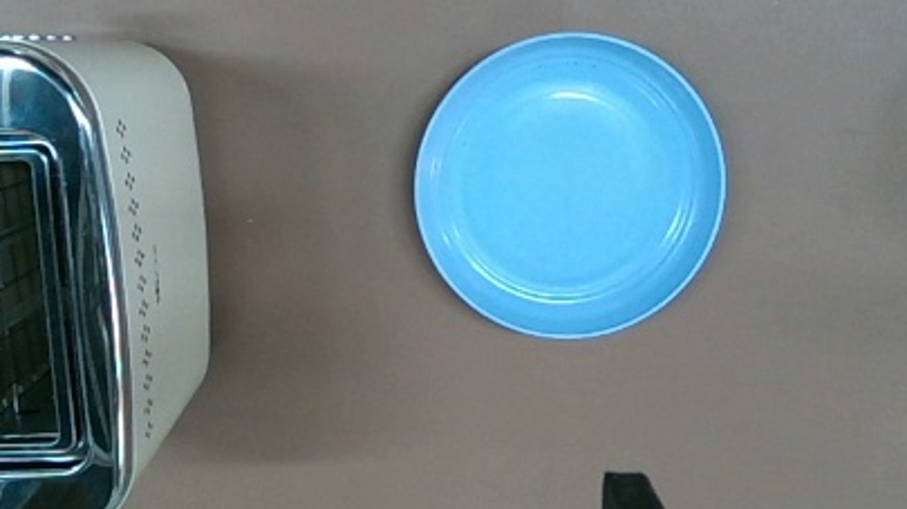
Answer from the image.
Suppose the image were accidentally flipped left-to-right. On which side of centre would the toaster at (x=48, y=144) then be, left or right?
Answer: right
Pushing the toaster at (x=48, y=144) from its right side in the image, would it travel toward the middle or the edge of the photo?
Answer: the edge
